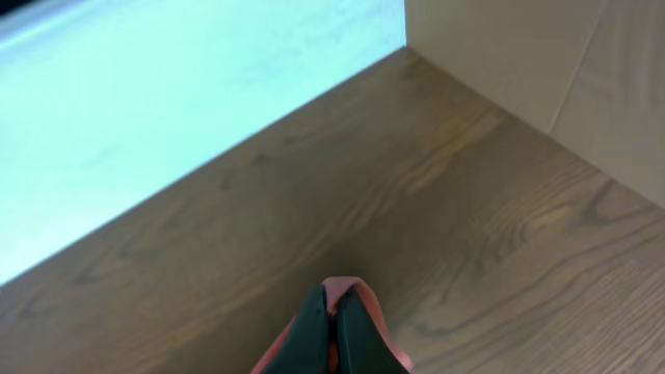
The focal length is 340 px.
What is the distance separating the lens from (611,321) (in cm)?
43.4

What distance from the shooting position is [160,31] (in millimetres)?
540

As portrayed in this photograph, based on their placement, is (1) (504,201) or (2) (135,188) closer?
(1) (504,201)

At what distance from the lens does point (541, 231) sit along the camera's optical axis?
0.51 metres

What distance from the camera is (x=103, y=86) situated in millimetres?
547

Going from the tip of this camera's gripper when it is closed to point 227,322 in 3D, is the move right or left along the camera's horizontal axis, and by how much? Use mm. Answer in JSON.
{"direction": "left", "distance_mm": 167}

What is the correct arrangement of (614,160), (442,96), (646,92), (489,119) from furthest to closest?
(442,96), (489,119), (614,160), (646,92)

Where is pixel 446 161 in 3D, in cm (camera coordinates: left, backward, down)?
(-21.5, -62.1, -4.4)

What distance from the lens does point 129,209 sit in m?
0.72

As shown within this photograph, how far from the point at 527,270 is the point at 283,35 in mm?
584

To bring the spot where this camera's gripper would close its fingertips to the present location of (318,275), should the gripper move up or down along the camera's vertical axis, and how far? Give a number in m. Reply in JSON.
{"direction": "down", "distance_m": 0.114}

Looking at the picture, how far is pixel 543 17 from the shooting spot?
49.4 cm

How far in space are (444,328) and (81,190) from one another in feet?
2.25

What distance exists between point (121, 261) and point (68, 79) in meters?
0.34

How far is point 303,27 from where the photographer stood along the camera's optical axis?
66.1cm

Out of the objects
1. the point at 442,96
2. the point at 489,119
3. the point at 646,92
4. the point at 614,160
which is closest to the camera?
the point at 646,92

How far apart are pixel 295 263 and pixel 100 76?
17.29 inches

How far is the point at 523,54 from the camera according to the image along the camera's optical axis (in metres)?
0.56

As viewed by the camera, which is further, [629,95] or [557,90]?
[557,90]

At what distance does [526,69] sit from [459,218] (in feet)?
0.92

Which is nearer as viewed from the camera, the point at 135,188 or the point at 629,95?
the point at 629,95

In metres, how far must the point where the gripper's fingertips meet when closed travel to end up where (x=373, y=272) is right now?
0.46

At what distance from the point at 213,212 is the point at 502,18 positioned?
0.63 meters

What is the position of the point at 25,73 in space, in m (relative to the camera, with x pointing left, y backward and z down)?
(0.442, -0.486, -0.163)

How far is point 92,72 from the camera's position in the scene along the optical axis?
1.732 ft

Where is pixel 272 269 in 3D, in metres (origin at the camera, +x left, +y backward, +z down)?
(0.098, -0.580, 0.145)

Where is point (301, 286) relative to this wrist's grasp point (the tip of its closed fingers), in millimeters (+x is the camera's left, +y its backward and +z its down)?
(45, -458, 130)
